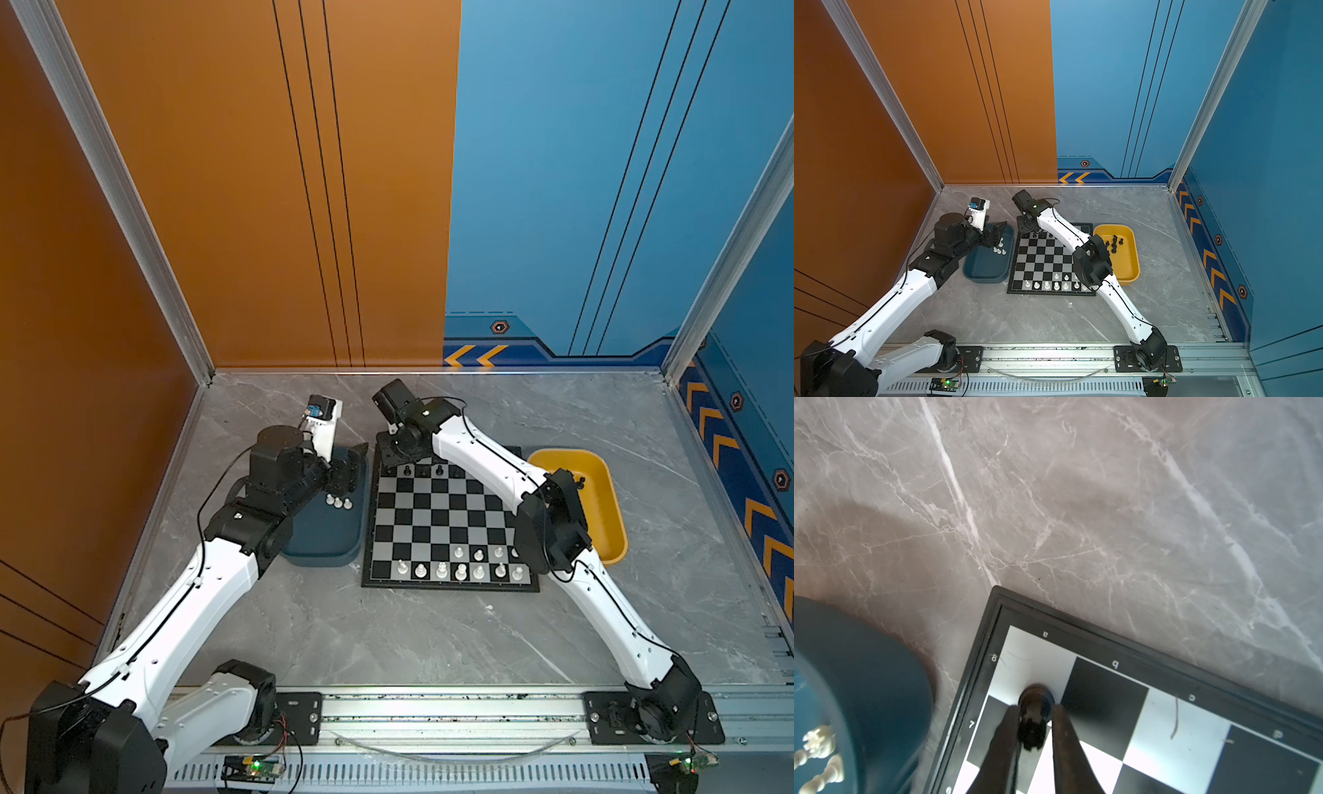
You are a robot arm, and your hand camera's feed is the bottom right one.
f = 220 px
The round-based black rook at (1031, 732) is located 1.3 centimetres from the end effector's fingertips.
